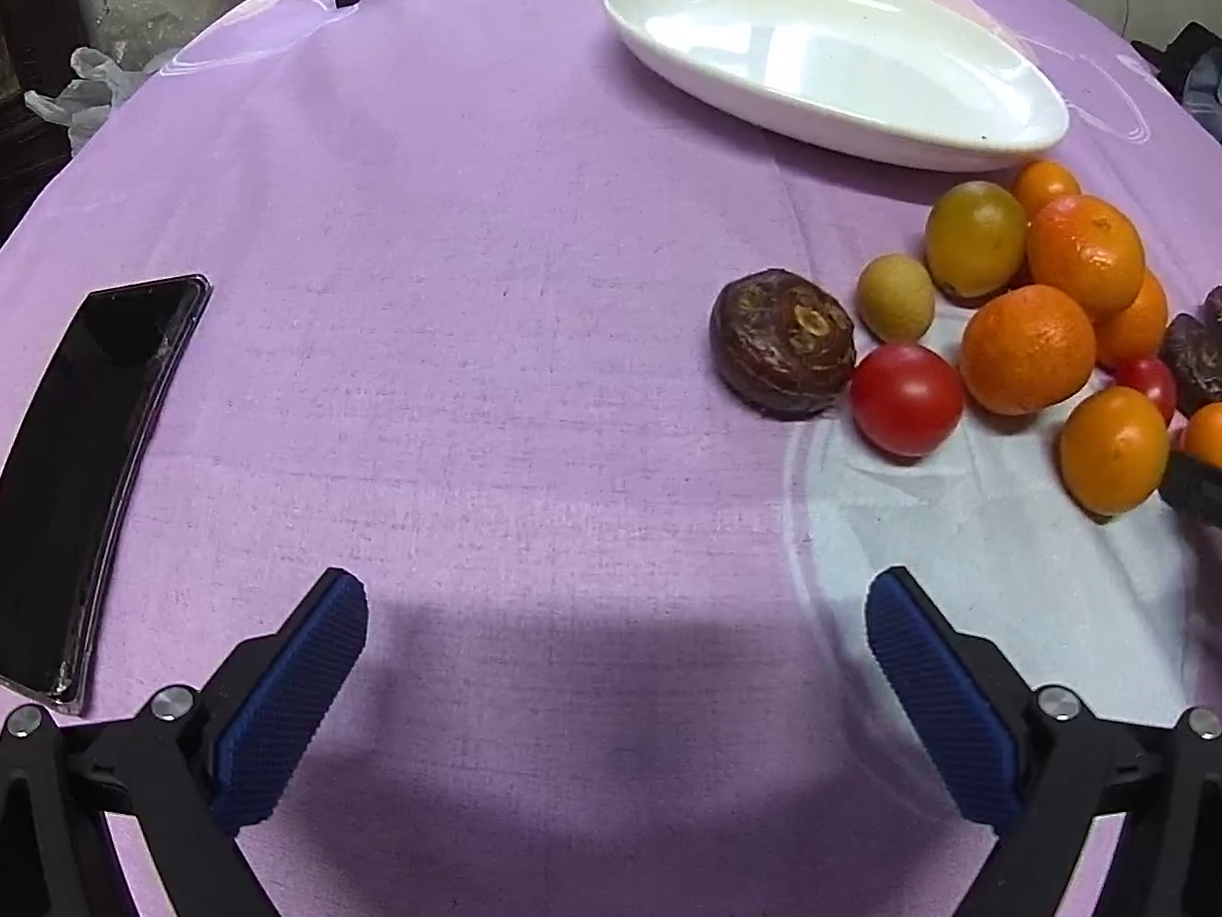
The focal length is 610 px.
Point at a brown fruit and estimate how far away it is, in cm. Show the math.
Position in the image: (781, 336)
Endpoints: (715, 301), (846, 385)
Span in pixels = sqrt((846 - 715)^2 + (385 - 301)^2) = 156 px
True span ≈ 4.2 cm
Distance = focal length * true span / span in pixels = 610 * 4.2 / 156 = 16.4 cm
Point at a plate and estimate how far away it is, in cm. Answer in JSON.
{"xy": [819, 54], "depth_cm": 28.8}
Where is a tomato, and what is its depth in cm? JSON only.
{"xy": [908, 399], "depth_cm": 14.3}
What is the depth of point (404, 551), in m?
0.140
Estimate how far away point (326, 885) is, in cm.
9.3
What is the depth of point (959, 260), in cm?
17.6
